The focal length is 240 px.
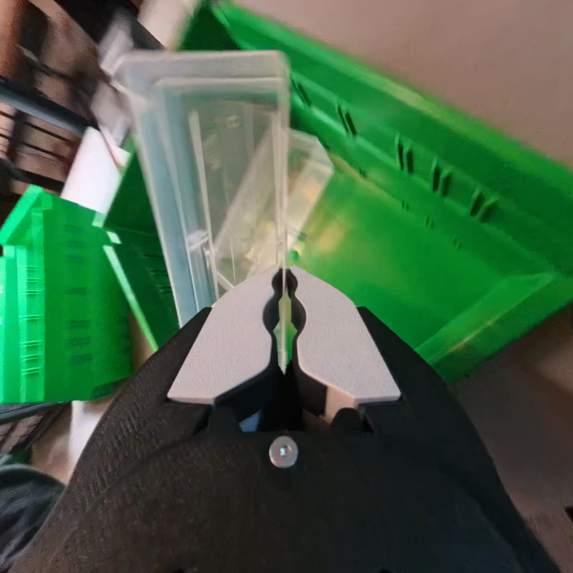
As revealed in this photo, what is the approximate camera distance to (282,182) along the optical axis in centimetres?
12.3

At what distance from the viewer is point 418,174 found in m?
0.14

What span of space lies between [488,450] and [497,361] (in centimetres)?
5.8

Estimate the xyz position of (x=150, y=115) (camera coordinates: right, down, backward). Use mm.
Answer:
(-60, -76, -106)

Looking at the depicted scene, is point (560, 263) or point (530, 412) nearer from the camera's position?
point (560, 263)

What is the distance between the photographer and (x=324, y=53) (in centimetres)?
11.8

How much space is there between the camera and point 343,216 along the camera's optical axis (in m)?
0.21

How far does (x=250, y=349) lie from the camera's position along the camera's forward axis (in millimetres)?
77

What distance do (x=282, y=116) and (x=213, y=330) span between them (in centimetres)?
9.9

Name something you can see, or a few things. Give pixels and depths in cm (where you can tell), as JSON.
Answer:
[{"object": "green bin", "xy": [434, 235], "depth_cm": 17.6}, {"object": "clear plastic drawer", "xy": [214, 161]}]

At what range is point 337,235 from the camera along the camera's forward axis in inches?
8.52

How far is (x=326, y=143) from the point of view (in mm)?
213

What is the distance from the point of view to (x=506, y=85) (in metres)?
0.16

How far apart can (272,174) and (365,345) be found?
10.2 cm

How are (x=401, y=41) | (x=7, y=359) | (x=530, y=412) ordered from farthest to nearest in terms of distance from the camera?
(x=7, y=359) → (x=401, y=41) → (x=530, y=412)

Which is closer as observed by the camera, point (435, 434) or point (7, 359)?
point (435, 434)

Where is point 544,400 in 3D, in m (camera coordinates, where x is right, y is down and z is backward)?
(0.156, 0.069, -0.145)

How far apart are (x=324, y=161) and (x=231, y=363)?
0.695 ft
